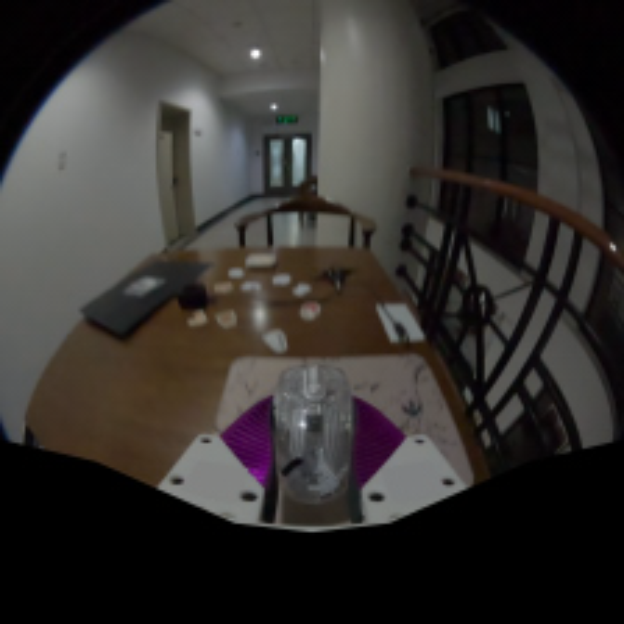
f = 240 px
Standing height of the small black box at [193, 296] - 0.031 m
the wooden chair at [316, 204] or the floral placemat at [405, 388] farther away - the wooden chair
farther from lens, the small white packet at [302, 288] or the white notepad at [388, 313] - the small white packet
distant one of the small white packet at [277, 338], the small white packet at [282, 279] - the small white packet at [282, 279]
